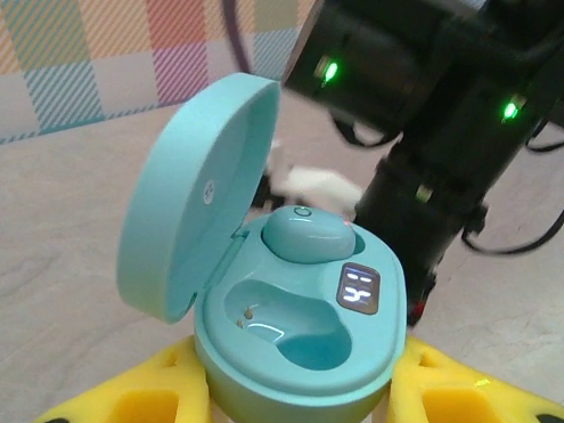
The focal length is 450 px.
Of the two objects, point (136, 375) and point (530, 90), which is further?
point (530, 90)

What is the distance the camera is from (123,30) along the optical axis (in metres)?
0.623

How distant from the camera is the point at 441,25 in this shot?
18.1cm

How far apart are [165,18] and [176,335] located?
0.467 meters

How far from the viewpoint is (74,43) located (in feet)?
1.964

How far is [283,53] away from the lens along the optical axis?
0.796m

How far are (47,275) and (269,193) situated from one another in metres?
0.289

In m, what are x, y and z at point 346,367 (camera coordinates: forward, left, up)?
(0.073, -0.011, -0.025)

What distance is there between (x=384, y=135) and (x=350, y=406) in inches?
6.49

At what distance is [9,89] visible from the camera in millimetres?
588

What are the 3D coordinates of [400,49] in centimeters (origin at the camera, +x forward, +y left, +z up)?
(19.0, -5.2, 7.0)

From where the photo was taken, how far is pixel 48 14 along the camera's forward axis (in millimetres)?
562

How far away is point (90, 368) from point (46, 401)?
0.122 ft

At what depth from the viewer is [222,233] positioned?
0.330 ft

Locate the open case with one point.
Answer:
(282, 363)

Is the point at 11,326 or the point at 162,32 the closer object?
the point at 11,326

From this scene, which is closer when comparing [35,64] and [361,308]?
[361,308]

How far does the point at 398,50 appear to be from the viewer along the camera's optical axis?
19.0cm
